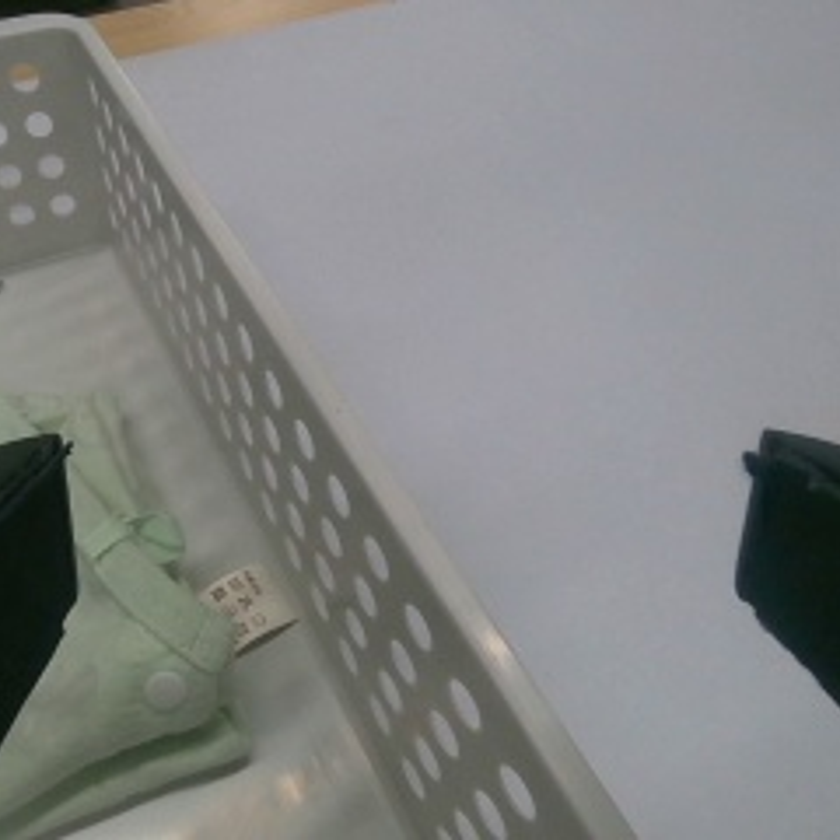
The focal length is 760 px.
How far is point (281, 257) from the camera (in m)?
0.294
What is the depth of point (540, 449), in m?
0.242
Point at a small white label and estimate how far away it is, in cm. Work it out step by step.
Pixel: (243, 593)
Endpoints: (231, 576), (269, 639)
Size in pixels = sqrt((269 - 231)**2 + (639 - 576)**2) = 74 px
True size ~ 2.0 cm
Distance from the camera = focal length * true size / size in pixels = 760 * 2.0 / 74 = 20.5 cm
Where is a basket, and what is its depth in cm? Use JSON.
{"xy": [26, 260], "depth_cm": 28.1}
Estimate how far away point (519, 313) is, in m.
0.279
